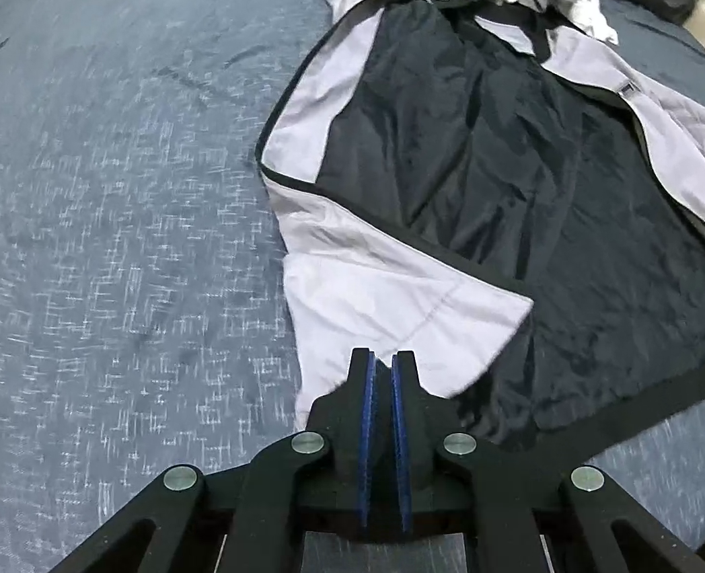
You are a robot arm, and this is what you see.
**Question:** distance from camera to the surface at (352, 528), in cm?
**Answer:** Roughly 6.7 centimeters from the viewpoint.

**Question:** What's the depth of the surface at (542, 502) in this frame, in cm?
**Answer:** Depth: 6.2 centimeters.

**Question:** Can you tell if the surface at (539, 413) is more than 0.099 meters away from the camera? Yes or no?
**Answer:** yes

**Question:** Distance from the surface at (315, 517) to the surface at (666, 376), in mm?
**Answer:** approx 324 millimeters

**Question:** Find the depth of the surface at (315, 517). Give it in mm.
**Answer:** It's 67 millimeters away.

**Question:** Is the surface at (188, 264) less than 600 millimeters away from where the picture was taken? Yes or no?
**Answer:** yes

